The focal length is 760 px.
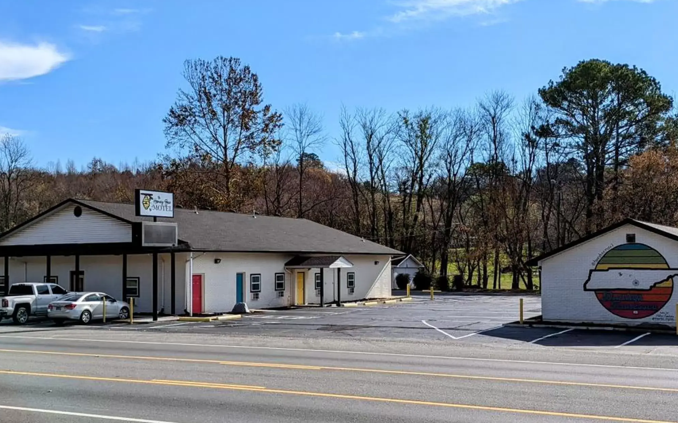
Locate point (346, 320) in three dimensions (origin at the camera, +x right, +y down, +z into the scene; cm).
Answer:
(30, 455, 3213)

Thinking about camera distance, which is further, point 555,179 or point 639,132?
point 555,179

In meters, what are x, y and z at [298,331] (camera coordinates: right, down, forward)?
(-1.44, 4.23, 27.01)

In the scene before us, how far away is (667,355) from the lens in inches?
808

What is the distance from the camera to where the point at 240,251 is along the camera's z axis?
36.9 m

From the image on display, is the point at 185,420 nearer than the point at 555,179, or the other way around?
the point at 185,420

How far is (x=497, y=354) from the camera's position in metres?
19.9

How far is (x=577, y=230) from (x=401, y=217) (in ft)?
55.9

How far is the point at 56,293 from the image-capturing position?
34.3 m

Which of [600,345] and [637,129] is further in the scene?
[637,129]

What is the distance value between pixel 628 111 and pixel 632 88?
1.75 m

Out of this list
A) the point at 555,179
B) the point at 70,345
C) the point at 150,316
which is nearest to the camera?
the point at 70,345

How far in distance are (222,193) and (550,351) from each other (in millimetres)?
36831

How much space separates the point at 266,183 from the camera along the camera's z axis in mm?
68679

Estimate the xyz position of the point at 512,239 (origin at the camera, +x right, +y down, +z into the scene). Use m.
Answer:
(14.31, 2.33, 63.90)

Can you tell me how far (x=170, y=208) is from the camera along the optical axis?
119 feet

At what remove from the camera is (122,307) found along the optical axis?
110 ft

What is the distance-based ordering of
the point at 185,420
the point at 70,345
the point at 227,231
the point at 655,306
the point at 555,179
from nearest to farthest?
the point at 185,420
the point at 70,345
the point at 655,306
the point at 227,231
the point at 555,179

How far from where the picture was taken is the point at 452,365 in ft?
55.9

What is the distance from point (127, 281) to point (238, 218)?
11.2 metres

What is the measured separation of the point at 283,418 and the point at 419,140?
199 ft

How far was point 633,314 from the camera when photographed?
2839 centimetres

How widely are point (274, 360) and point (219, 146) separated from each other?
128 feet
